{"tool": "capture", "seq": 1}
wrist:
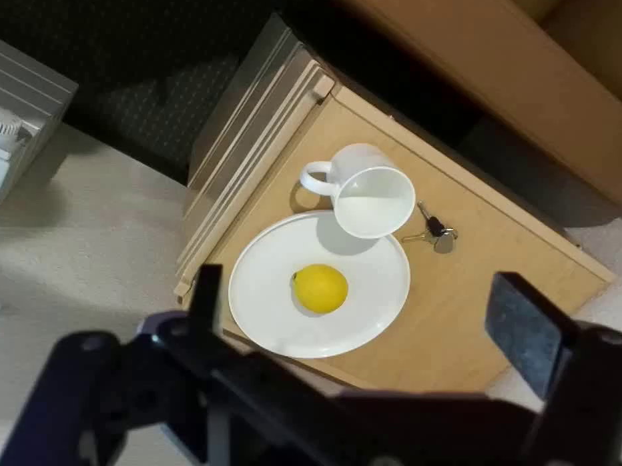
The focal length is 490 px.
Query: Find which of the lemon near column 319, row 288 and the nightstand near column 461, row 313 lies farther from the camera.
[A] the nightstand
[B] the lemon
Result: A
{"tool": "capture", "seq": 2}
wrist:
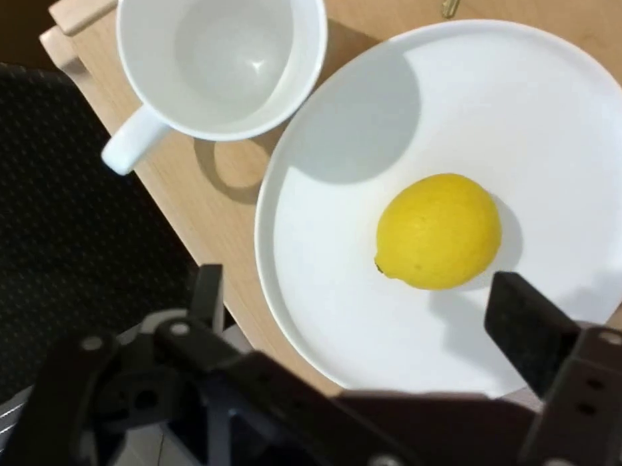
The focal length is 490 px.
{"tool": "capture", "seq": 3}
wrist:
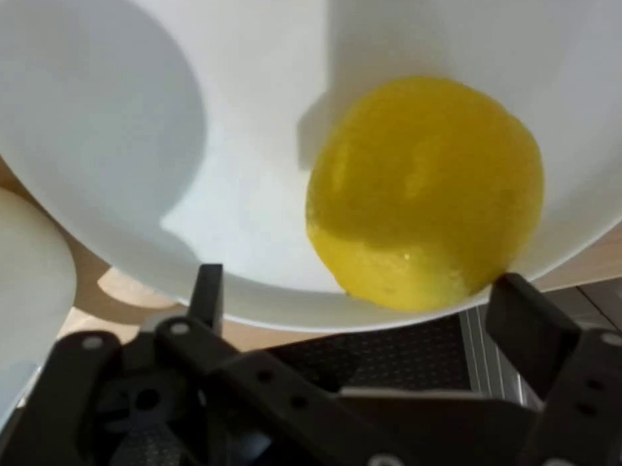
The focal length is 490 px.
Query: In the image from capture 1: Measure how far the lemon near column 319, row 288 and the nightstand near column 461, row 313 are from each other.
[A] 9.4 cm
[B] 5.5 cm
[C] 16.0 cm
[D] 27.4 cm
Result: D
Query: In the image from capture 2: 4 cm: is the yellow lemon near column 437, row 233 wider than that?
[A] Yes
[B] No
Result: A
